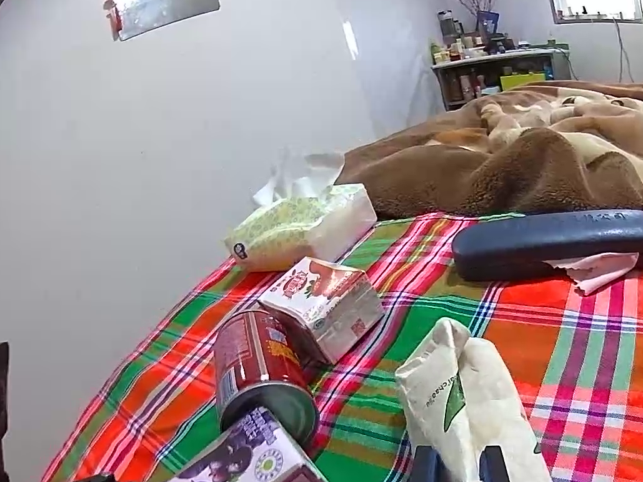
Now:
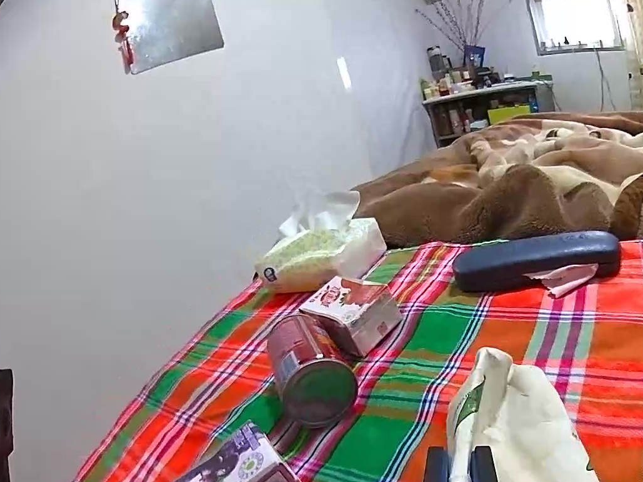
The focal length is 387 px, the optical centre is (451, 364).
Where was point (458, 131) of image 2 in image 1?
[468, 96]
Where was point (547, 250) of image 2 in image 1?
[573, 230]
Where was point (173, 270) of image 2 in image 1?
[162, 240]
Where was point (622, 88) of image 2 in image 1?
[642, 61]
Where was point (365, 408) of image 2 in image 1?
[328, 440]
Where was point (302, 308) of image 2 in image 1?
[263, 297]
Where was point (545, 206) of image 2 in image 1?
[565, 176]
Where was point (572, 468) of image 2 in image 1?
out of view
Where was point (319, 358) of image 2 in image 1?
[263, 380]
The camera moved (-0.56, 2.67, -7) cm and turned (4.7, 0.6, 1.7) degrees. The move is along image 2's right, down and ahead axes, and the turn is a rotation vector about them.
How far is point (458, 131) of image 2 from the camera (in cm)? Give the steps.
In image 1: (468, 96)
Lens distortion: too large to triangulate
Depth by eye ≈ 204.4 cm
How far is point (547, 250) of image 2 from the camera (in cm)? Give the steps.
In image 1: (573, 230)
Lens distortion: too large to triangulate
Depth by eye ≈ 30.7 cm
